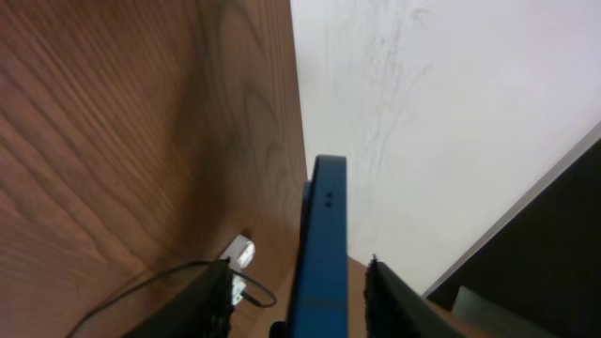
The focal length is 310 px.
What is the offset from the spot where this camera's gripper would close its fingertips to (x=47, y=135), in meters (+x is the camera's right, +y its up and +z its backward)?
(-0.180, 0.058, -0.119)

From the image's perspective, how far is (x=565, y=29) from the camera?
10.00 inches

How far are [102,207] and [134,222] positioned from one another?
47mm

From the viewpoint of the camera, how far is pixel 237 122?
0.39 m

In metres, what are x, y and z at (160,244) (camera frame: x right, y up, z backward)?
(-0.173, -0.091, -0.369)

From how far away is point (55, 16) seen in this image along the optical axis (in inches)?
7.48

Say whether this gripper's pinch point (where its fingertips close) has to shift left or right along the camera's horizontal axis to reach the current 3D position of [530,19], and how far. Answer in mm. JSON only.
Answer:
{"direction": "right", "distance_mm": 197}

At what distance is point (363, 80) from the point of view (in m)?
0.41

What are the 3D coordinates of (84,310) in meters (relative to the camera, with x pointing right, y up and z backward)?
(-0.225, -0.145, -0.310)

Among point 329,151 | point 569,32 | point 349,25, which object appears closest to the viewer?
point 569,32

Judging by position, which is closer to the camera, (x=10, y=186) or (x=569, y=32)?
(x=10, y=186)

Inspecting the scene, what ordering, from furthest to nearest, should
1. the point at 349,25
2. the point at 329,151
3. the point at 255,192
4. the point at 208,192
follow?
the point at 329,151 > the point at 255,192 > the point at 208,192 > the point at 349,25

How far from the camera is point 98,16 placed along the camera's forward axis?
209 mm

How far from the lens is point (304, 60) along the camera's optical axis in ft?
1.47

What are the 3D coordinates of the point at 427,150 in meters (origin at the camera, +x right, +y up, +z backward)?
(0.181, 0.027, -0.442)

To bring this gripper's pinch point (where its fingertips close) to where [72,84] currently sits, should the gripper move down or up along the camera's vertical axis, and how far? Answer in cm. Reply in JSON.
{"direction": "up", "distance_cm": 9.4}

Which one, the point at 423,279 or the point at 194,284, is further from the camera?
the point at 423,279

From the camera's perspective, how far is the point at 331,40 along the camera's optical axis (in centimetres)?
39.4

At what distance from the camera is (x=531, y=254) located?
0.57 meters

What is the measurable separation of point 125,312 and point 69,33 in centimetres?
31.8

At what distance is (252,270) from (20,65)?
56.1 centimetres

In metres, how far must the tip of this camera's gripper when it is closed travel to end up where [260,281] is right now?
0.69

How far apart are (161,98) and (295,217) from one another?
52.2 centimetres

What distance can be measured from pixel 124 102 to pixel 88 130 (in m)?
0.04

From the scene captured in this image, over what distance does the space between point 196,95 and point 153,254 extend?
200 millimetres

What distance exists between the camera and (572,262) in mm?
532

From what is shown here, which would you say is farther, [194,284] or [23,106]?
[23,106]
